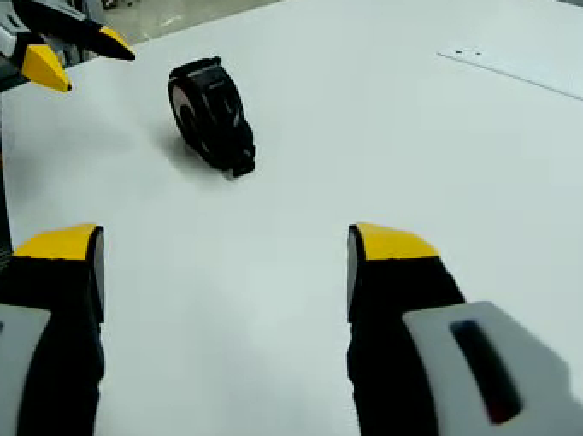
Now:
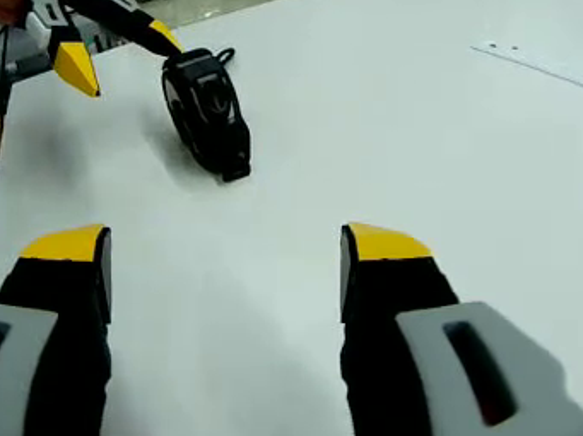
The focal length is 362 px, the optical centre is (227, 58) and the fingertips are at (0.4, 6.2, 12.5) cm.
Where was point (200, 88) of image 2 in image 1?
[211, 93]
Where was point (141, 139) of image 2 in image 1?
[146, 143]
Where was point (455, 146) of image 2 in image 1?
[431, 142]
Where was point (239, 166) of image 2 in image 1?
[244, 163]
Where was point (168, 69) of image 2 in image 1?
[177, 78]
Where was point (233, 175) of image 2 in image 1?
[239, 171]
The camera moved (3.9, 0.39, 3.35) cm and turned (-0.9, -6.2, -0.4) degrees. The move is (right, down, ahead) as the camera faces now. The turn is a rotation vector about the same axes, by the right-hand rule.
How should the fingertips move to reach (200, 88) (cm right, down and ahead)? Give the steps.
In image 1: (211, 93)
Lens distortion: small
Corrected for the turn = (211, 93) rotated by (0.9, 6.2, 0.4) degrees = (250, 87)
Parallax in x = 250 - 200 = 50 px
Pixels from centre = 250 - 227 = 23 px
Depth = (focal length · move right - pixels from centre · move ahead) / parallax = (362 · 3.9 - 23 · 3.35) / 50 = (1411.8 - 77.05) / 50 = 1334.75 / 50 = 26.7 cm
Right of the camera = (x - centre x) · depth / focal length = (200 - 227) · 26.7 / 362 = -2.0 cm
Down from the camera = (y - centre y) · depth / focal length = (88 - 58) · 26.7 / 362 = 2.2 cm
Offset = (right, down, depth) - fingertips = (-2.0, 2.2, 26.7) - (0.4, 6.2, 12.5) = (-2.4, -4.0, 14.2) cm
If I closed now, would that point be between the fingertips? no
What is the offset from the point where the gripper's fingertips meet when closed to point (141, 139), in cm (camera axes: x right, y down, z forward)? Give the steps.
In image 1: (146, 143)
Lens distortion: small
Corrected for the turn = (146, 143) rotated by (0.9, 6.2, 0.4) degrees = (186, 135)
Parallax in x = 186 - 141 = 45 px
Pixels from centre = 186 - 227 = -41 px
Depth = (focal length · move right - pixels from centre · move ahead) / parallax = (362 · 3.9 - (-41) · 3.35) / 45 = (1411.8 - (-137.35)) / 45 = 1549.15 / 45 = 34.4 cm
Right of the camera ≈ -8.5 cm
Down from the camera ≈ 8.0 cm
Offset = (right, down, depth) - fingertips = (-8.5, 8.0, 34.4) - (0.4, 6.2, 12.5) = (-8.9, 1.8, 21.9) cm
If I closed now, would that point be between the fingertips? no
